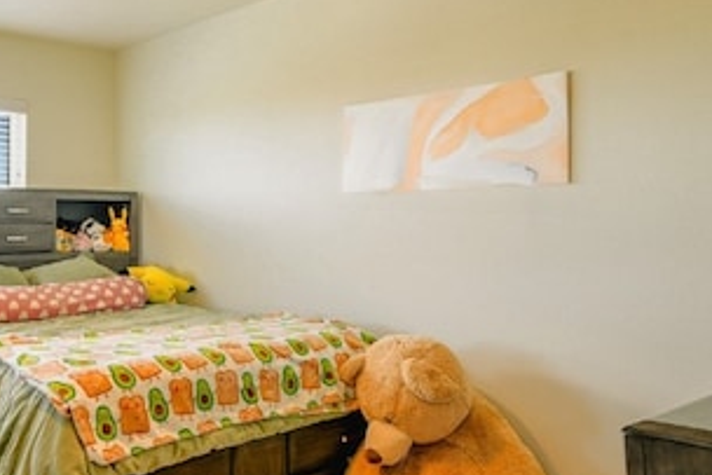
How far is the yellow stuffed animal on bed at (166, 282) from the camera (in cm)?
421.9
